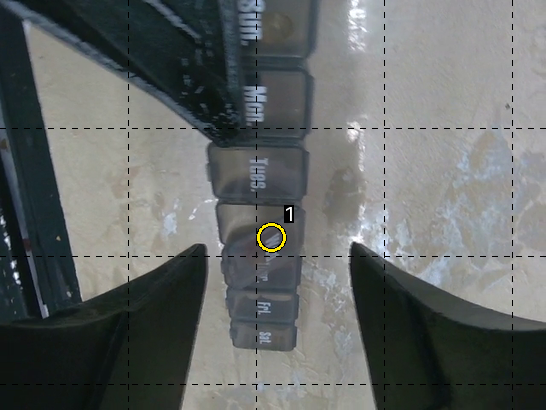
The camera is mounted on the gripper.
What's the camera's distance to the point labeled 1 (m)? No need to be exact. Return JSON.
{"value_m": 0.15}
